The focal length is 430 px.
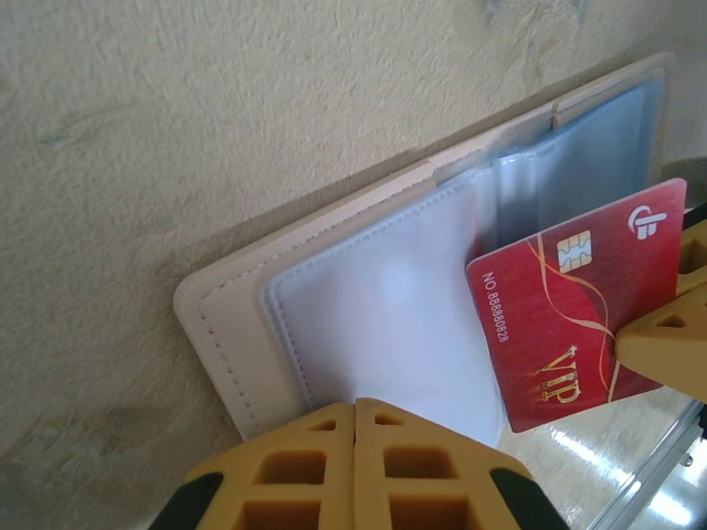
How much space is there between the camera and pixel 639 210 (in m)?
0.101

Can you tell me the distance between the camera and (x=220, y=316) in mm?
75

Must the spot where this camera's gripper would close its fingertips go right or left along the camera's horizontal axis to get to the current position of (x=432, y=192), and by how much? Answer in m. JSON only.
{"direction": "right", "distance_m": 0.018}

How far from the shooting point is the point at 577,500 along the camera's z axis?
238mm

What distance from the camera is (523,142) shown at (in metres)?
0.110

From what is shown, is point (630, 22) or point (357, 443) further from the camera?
point (630, 22)

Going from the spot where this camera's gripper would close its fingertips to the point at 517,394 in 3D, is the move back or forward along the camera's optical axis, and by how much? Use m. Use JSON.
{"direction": "forward", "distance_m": 0.038}

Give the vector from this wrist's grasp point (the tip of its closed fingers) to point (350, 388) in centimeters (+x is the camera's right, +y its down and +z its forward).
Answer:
(0.0, -0.6, 0.4)

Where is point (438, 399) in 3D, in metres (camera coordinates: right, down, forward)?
(0.025, 0.038, 0.119)

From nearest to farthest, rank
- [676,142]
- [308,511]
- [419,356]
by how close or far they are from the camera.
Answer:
[308,511]
[419,356]
[676,142]

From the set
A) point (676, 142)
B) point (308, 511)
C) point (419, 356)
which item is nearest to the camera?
point (308, 511)

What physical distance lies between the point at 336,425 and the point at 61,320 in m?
0.049

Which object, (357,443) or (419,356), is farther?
(419,356)

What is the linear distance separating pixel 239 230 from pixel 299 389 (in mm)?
36

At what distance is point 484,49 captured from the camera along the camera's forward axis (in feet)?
0.312

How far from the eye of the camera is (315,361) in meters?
0.090

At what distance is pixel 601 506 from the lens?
27.2 centimetres

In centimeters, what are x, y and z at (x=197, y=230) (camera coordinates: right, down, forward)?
(-2.5, -0.5, 7.1)

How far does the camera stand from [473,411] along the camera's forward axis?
0.432ft

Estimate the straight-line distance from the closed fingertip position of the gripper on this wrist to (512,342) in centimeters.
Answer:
5.3

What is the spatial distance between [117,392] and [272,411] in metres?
0.029

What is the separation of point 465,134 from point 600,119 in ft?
0.164

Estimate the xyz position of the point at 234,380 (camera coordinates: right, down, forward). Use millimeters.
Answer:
(-21, 22, 80)

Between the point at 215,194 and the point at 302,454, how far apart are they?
0.046m

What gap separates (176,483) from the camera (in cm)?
8.3

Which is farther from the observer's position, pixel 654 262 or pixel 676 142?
pixel 676 142

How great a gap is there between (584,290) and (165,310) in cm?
10.2
